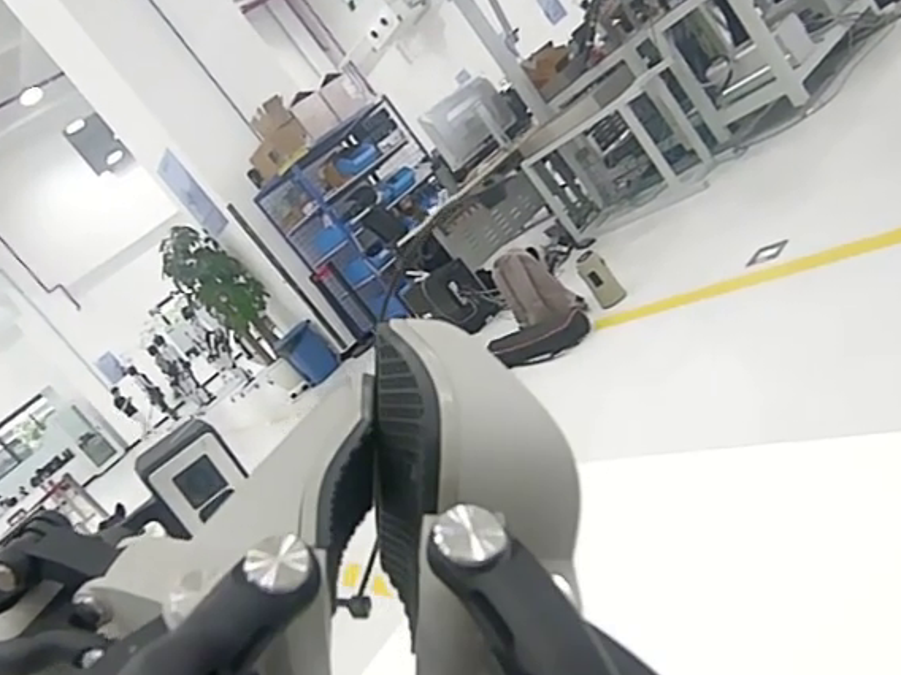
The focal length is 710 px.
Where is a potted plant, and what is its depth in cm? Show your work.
Position in the image: (202, 266)
Edge pixels: (165, 240), (275, 331)
Size in the image = sqrt((275 - 165)**2 + (331 - 240)**2) = 143 px
Actual size ~ 114.1 cm
Distance from the camera = focal length * actual size / size in the image = 710 * 114.1 / 143 = 566.5 cm
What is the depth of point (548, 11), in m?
5.669
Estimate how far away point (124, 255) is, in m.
7.156
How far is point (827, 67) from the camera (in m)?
3.636
